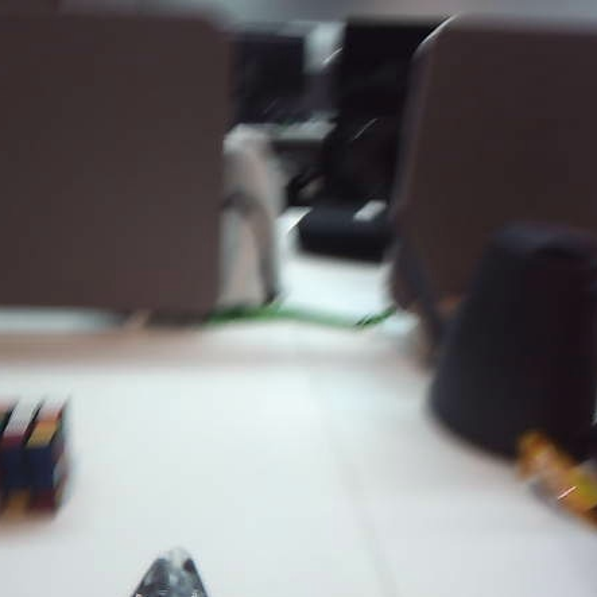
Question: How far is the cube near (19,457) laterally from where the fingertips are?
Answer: left: 14.1cm

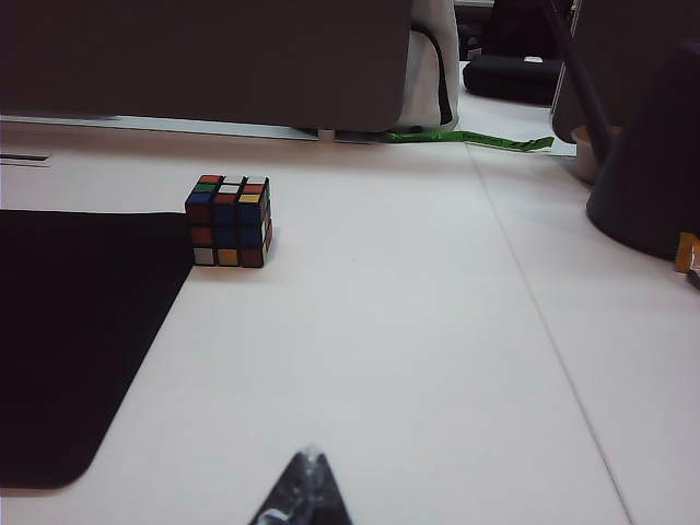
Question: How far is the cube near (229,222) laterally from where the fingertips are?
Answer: left: 9.7cm

